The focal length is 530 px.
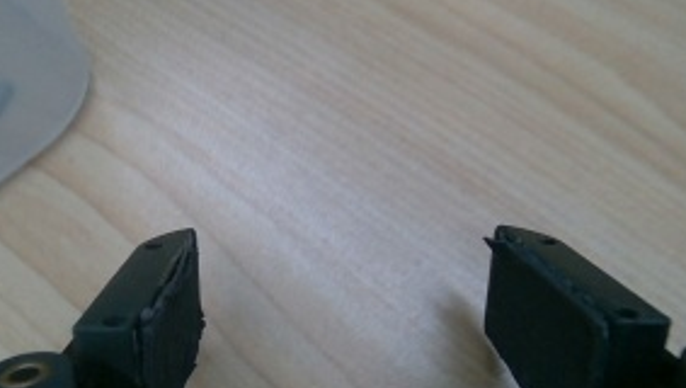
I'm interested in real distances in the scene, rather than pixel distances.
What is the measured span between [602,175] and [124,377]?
0.389 feet

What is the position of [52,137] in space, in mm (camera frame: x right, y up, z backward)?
(-74, 15, -129)

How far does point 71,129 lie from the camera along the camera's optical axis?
0.131 metres

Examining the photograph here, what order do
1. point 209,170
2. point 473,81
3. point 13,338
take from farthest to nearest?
point 473,81 > point 209,170 > point 13,338

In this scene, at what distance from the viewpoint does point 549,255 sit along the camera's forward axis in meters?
0.083

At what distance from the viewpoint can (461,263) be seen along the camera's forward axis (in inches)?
4.70

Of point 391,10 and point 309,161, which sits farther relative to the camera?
point 391,10

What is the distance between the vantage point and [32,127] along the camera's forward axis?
0.428 feet

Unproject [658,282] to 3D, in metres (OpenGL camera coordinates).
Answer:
(0.069, -0.020, -0.120)

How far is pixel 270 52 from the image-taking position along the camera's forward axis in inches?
5.87

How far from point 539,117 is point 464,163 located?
0.026 metres

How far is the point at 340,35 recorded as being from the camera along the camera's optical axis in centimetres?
15.4

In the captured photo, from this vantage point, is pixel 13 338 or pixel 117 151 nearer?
pixel 13 338

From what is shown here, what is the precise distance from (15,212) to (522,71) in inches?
5.32

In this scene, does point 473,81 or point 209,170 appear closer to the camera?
point 209,170

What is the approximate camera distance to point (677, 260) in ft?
0.406

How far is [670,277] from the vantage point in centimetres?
12.1

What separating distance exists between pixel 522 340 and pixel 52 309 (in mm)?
93

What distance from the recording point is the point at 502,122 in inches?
5.55

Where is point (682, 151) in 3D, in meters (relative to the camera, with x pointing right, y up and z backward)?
(0.085, 0.010, -0.140)

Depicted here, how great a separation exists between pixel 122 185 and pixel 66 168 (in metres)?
0.016

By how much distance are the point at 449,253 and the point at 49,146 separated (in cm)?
10.1

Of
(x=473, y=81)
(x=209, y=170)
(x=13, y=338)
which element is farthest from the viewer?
(x=473, y=81)
